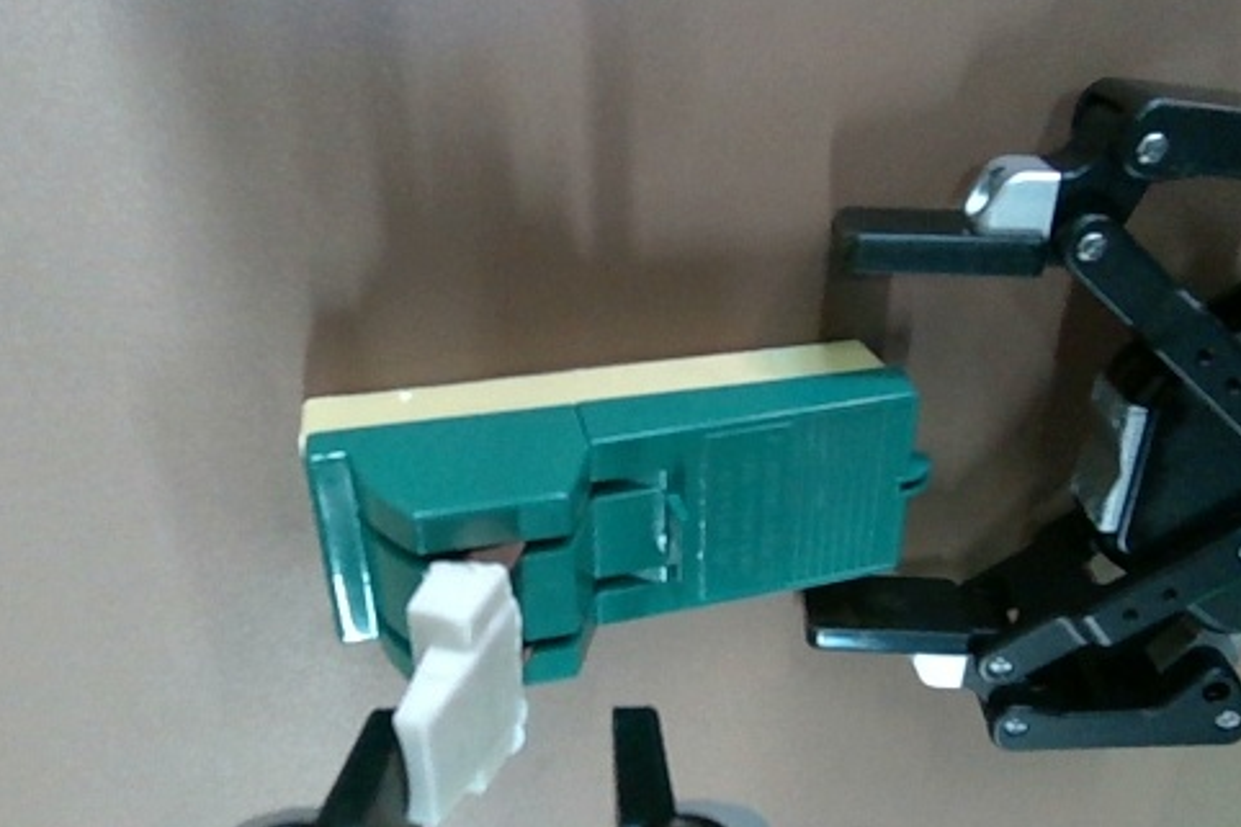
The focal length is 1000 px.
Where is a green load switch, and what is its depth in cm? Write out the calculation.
Pixel: (657, 488)
Edge pixels: (325, 550), (919, 486)
Apparent size = sqrt((919 - 325)^2 + (550 - 486)^2) = 597 px
Physical size ≈ 11.9 cm
Distance = focal length * physical size / apparent size = 1000 * 11.9 / 597 = 19.9 cm
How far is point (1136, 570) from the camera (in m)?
0.21
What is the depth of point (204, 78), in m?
0.17
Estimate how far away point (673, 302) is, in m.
0.21
